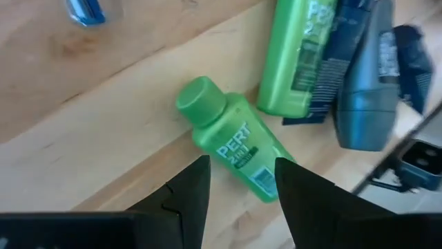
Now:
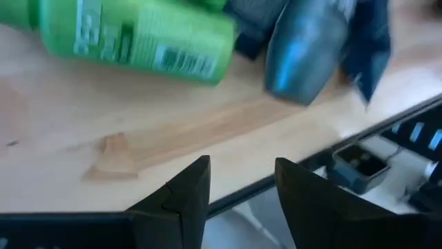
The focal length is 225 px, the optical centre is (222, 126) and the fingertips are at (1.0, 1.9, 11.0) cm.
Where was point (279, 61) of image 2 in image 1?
[349, 127]
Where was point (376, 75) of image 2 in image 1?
[423, 90]
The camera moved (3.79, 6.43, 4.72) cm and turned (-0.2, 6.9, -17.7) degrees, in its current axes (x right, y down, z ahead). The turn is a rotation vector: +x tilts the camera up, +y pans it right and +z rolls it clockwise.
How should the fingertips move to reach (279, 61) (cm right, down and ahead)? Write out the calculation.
Match in image 1: (349, 127)
Lens distortion: small
Corrected for the turn = (349, 127) rotated by (0.2, -6.9, 17.7) degrees = (310, 159)
Shift in y = 159 - 61 = 98 px
Pixels from centre = 159 - 126 = 33 px
Depth = (focal length * move down - pixels from centre * move ahead) / shift = (225 * 6.43 - 33 * 4.72) / 98 = (1446.75 - 155.76) / 98 = 1290.99 / 98 = 13.2 cm
Right of the camera = (x - centre x) * depth / focal length = (279 - 222) * 13.2 / 225 = 3.3 cm
Down from the camera = (y - centre y) * depth / focal length = (61 - 126) * 13.2 / 225 = -3.8 cm
Offset = (right, down, depth) - fingertips = (3.3, -3.8, 13.2) - (1.0, 1.9, 11.0) = (2.3, -5.7, 2.2) cm
Between the fingers? no
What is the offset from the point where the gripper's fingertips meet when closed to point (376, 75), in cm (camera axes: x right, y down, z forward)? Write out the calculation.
Match in image 1: (423, 90)
Lens distortion: small
Corrected for the turn = (423, 90) rotated by (0.2, -6.9, 17.7) degrees = (380, 146)
Shift in y = 146 - 75 = 71 px
Pixels from centre = 146 - 126 = 20 px
Depth = (focal length * move down - pixels from centre * move ahead) / shift = (225 * 6.43 - 20 * 4.72) / 71 = (1446.75 - 94.4) / 71 = 1352.35 / 71 = 19.0 cm
Right of the camera ≈ 13.2 cm
Down from the camera ≈ -4.5 cm
Offset = (right, down, depth) - fingertips = (13.2, -4.5, 19.0) - (1.0, 1.9, 11.0) = (12.2, -6.4, 8.0) cm
Between the fingers? no
